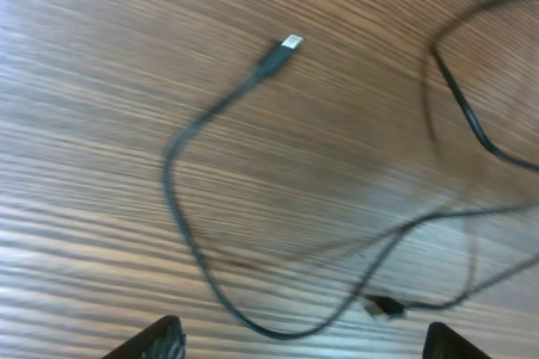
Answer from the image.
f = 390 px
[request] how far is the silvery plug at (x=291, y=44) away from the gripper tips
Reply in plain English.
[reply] The distance separating the silvery plug at (x=291, y=44) from the fingertips is 0.146 meters.
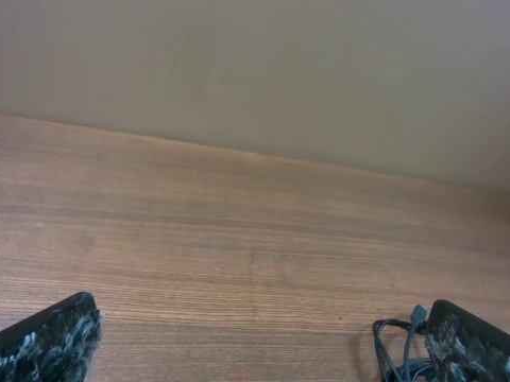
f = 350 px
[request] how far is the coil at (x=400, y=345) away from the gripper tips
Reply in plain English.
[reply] The distance separating the coil at (x=400, y=345) from the fingertips is 0.281 meters.
